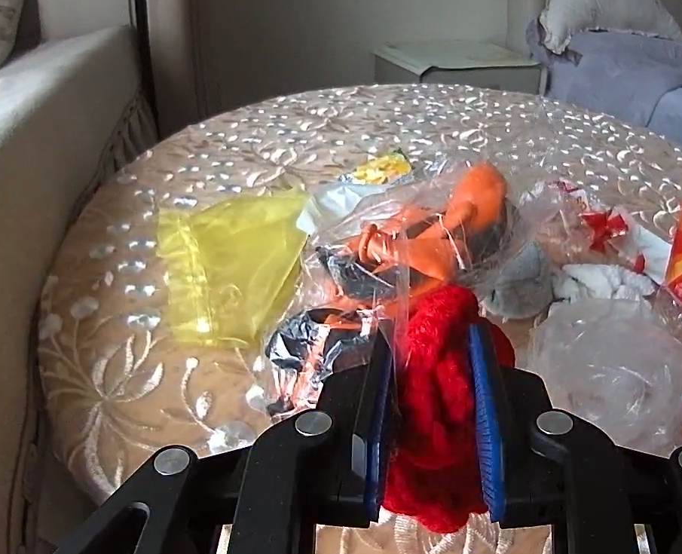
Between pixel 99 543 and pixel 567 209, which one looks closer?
pixel 99 543

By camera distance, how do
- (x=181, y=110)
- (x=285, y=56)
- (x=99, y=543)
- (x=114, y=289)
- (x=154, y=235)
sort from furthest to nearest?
(x=285, y=56), (x=181, y=110), (x=154, y=235), (x=114, y=289), (x=99, y=543)

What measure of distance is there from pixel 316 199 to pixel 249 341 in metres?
0.098

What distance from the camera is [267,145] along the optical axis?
1.690ft

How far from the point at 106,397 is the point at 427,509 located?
0.216 metres

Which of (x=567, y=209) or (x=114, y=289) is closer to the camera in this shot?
(x=567, y=209)

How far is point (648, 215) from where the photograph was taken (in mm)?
367

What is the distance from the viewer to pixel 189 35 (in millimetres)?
859

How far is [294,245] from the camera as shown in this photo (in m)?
0.291

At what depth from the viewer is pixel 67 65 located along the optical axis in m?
0.498

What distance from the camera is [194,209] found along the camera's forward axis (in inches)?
16.10

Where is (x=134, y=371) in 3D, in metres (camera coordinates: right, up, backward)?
(-0.128, -0.059, -0.261)

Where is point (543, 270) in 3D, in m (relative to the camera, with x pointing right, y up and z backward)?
(0.125, 0.002, -0.269)

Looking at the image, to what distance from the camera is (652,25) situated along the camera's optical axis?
1.303 m

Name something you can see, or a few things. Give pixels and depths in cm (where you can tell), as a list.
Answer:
- red crocheted ring (437,399)
- yellow plastic bag (229,264): 28.8 cm

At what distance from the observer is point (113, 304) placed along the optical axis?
1.008 ft

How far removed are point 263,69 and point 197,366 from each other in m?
1.364

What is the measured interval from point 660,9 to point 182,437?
2.065m
